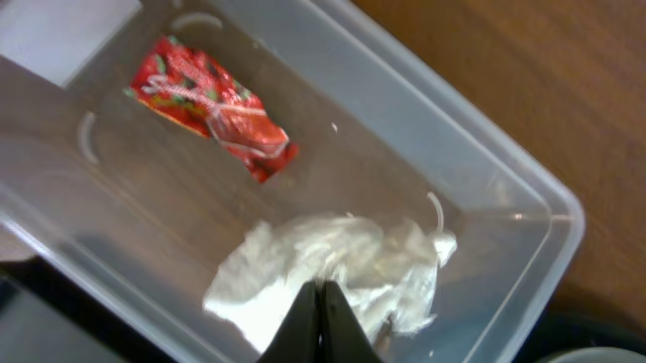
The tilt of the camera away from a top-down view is 7 deg.
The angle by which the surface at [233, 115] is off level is 14 deg.
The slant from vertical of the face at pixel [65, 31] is 5 deg.
